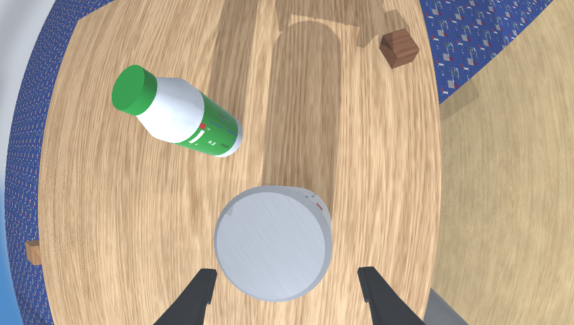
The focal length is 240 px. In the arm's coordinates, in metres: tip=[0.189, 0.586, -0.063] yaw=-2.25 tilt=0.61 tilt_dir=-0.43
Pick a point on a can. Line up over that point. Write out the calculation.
Can: at (274, 242)
Spot straight below the gripper: (290, 267)
Gap right in the picture ≈ -0.010 m
Gap up in the picture ≈ 0.015 m
Picture right, in the arm's axes = (cos(yaw), sin(yaw)) = (cos(-2.25), sin(-2.25)) = (-0.628, -0.778)
Picture up, in the arm's axes = (-sin(yaw), cos(yaw)) = (0.778, -0.628)
Move = gap right × picture right + gap up × picture up = -0.010 × (-0.628, -0.778) + 0.015 × (0.778, -0.628) = (0.018, -0.002) m
Target = tip + move = (0.189, 0.586) + (0.018, -0.002) = (0.207, 0.584) m
Distance to move = √(0.018² + (-0.002)²) = 0.018 m
Lined up to begin with (within 0.02 m)? 0.018 < 0.02, so yes
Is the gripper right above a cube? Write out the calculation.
Cube: at (399, 48)
Spot straight below the gripper: (290, 267)
Gap right in the picture ≈ 0.103 m
Gap up in the picture ≈ 0.185 m
Picture right, in the arm's axes = (cos(yaw), sin(yaw)) = (cos(-2.25), sin(-2.25)) = (-0.628, -0.778)
Picture up, in the arm's axes = (-sin(yaw), cos(yaw)) = (0.778, -0.628)
Move = gap right × picture right + gap up × picture up = 0.103 × (-0.628, -0.778) + 0.185 × (0.778, -0.628) = (0.079, -0.196) m
Target = tip + move = (0.189, 0.586) + (0.079, -0.196) = (0.268, 0.390) m
Distance to move = √(0.079² + (-0.196)²) = 0.211 m
Lined up (within 0.02 m)? 0.211 ≥ 0.02, so no
